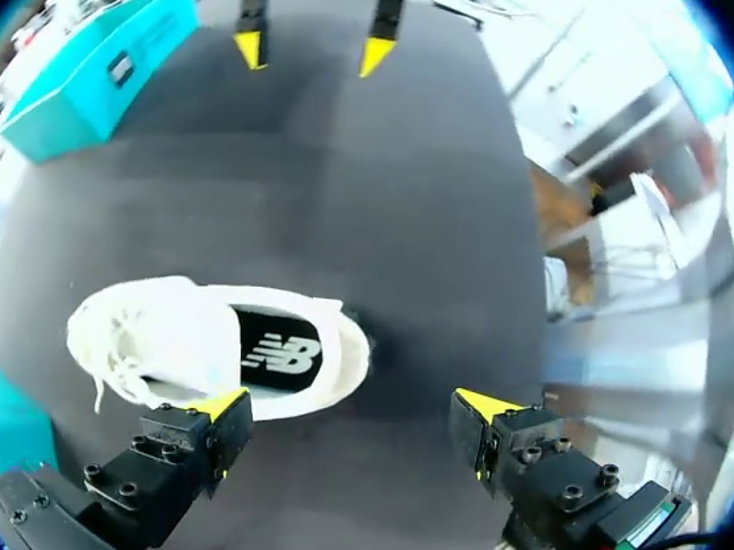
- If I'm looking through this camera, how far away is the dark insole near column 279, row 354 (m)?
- Roughly 0.196 meters from the viewpoint.
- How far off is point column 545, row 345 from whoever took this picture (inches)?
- The depth is 11.7 inches.
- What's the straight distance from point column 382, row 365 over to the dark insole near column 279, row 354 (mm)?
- About 102 millimeters apart.
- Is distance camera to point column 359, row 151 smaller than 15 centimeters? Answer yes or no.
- No
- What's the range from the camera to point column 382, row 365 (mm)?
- Roughly 253 millimeters.
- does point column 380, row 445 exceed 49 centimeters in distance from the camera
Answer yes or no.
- No
